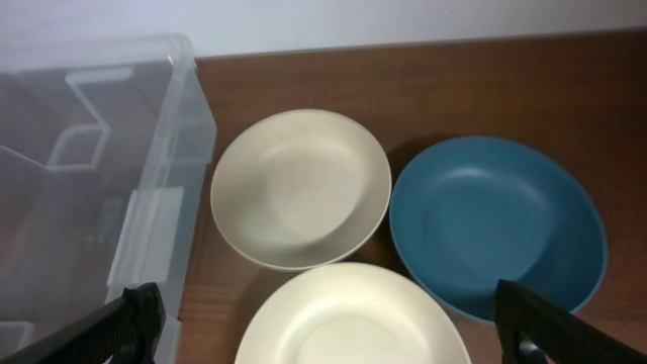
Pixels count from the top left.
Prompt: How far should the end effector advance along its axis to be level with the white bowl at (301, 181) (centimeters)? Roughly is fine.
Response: 31 cm

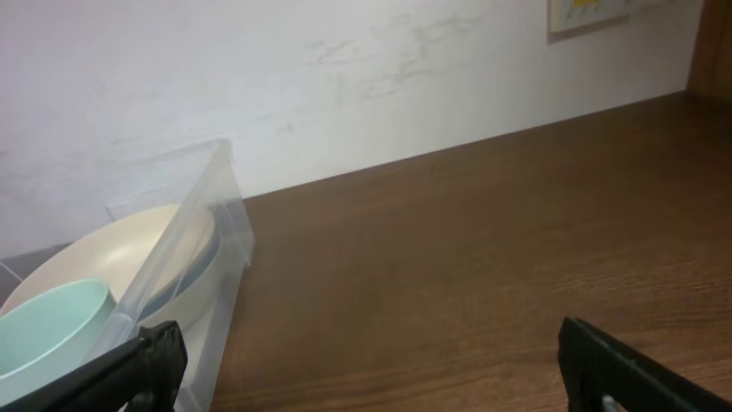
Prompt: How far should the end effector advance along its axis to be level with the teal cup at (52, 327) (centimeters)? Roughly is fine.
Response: 11 cm

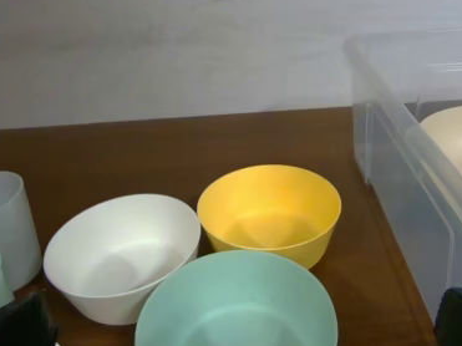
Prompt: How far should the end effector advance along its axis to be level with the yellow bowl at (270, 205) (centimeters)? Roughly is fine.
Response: 27 cm

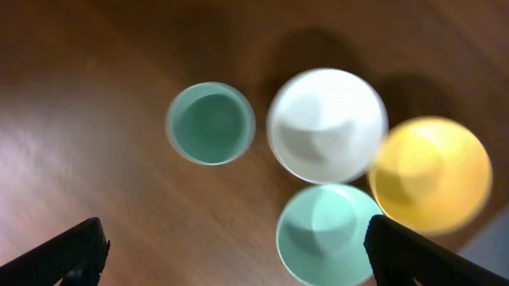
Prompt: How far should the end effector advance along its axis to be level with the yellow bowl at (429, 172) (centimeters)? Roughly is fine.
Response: 20 cm

